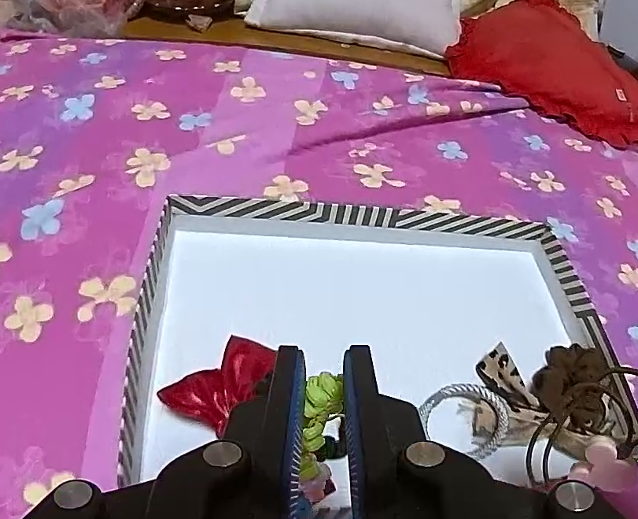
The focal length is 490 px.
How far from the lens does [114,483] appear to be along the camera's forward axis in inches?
9.15

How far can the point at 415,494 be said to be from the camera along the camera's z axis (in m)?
0.073

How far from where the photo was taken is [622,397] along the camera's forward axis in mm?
288

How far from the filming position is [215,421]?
9.83 inches

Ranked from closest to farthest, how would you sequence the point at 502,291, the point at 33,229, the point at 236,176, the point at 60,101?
the point at 33,229, the point at 502,291, the point at 236,176, the point at 60,101

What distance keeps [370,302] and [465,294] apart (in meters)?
0.081

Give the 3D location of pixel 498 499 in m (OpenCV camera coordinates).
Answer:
(0.028, 0.038, 0.066)

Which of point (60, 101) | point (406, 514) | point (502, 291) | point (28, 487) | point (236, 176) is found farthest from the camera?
point (60, 101)

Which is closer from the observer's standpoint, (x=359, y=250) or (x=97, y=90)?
(x=359, y=250)

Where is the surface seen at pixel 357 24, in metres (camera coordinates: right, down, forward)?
(0.069, -0.421, 0.795)

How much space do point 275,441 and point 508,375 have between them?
0.849 ft

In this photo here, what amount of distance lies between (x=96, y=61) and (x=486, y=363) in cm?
58.7

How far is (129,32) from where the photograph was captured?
0.731 m

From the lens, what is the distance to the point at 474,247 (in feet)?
1.342

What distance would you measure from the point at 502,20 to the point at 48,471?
0.930 meters

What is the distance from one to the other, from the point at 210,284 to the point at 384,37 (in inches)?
25.91

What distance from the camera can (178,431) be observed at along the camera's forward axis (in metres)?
0.262

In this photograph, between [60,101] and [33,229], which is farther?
[60,101]

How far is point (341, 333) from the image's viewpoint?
1.085 feet

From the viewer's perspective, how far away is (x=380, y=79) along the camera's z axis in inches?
23.87

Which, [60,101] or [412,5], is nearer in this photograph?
[60,101]

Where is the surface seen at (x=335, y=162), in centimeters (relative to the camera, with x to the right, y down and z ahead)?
(1.6, -9.6, 47.4)

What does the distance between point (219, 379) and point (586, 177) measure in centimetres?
52.1
